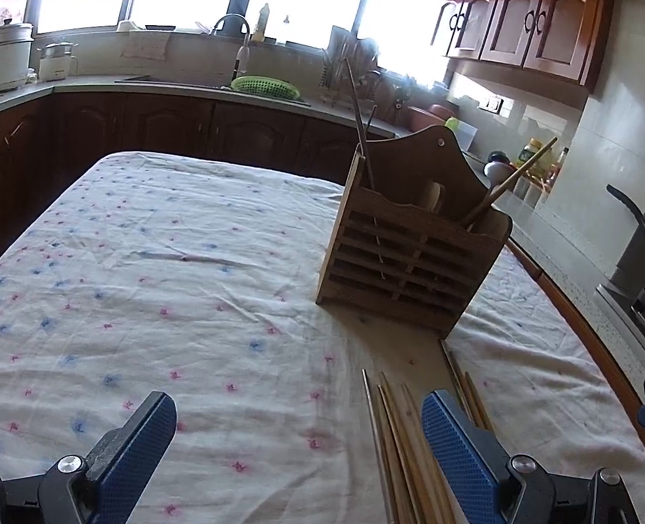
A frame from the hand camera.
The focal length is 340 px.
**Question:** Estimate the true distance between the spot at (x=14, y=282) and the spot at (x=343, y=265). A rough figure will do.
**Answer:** 0.30 metres

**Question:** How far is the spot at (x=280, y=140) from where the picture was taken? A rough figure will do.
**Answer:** 1.27 metres

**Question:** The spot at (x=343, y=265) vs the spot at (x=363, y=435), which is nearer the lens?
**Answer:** the spot at (x=363, y=435)

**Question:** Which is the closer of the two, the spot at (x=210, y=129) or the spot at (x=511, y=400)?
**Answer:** the spot at (x=511, y=400)

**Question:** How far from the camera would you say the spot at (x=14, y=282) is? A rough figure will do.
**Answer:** 0.21 metres

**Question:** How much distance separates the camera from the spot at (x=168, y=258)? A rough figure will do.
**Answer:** 0.31 metres

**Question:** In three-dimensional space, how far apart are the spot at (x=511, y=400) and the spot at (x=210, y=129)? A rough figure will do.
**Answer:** 1.28 metres

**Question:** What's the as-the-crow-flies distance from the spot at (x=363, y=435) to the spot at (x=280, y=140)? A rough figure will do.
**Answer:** 1.23 metres

